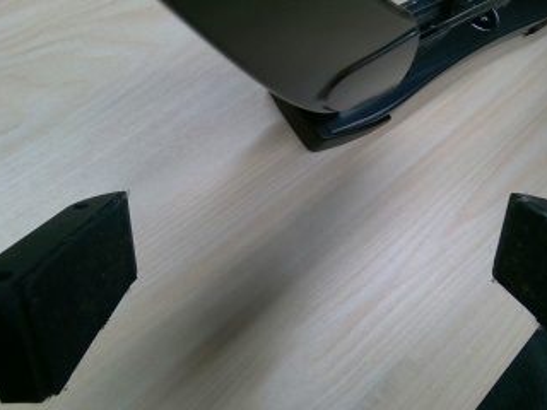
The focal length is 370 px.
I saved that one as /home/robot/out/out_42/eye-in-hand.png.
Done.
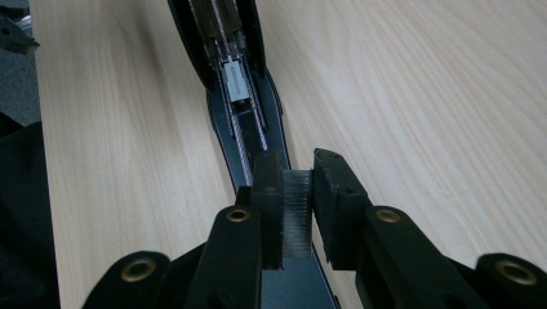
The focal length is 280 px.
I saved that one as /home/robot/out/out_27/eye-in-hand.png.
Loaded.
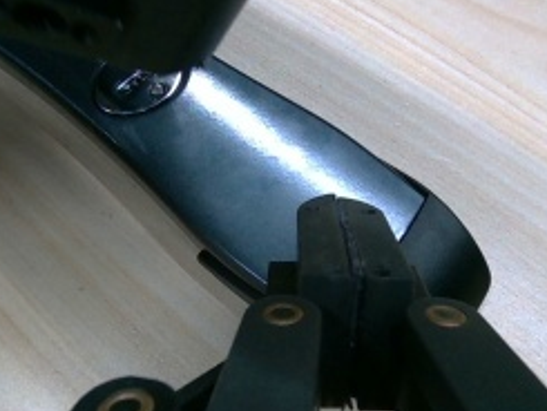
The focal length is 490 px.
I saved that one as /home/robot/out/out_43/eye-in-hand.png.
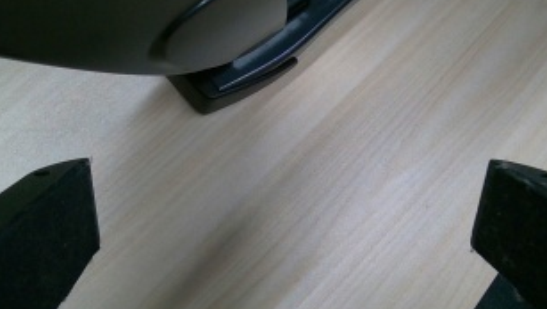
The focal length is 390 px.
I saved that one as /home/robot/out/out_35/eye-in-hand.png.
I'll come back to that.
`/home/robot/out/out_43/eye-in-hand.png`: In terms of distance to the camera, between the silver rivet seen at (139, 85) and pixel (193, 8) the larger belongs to the silver rivet seen at (139, 85).
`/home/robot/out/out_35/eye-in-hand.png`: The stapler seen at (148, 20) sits 3.1 in from the camera.
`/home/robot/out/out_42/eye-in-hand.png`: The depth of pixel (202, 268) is 6.4 in.
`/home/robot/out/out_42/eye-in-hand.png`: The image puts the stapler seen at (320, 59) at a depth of 3.8 in.
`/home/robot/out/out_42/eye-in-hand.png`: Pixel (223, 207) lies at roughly 6.8 in from the camera.
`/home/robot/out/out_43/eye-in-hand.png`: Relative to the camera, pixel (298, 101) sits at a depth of 6.0 in.
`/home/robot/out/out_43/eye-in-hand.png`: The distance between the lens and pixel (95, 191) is 5.6 in.
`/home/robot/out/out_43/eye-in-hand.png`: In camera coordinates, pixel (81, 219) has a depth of 5.4 in.
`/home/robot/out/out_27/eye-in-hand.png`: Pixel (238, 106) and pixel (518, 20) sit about 9.5 in from each other.
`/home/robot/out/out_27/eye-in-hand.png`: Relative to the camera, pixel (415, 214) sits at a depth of 7.4 in.
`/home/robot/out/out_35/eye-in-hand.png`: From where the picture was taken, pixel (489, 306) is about 7.2 in away.
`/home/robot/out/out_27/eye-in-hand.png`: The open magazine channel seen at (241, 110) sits 7.1 in from the camera.
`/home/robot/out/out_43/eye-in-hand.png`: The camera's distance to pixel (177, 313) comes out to 4.9 in.
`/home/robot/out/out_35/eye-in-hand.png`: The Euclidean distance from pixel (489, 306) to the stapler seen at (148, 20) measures 7.6 in.
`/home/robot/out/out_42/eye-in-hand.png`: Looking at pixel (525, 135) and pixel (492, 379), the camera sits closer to pixel (492, 379).
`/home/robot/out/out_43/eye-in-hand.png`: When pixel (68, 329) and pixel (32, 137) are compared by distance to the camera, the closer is pixel (68, 329).
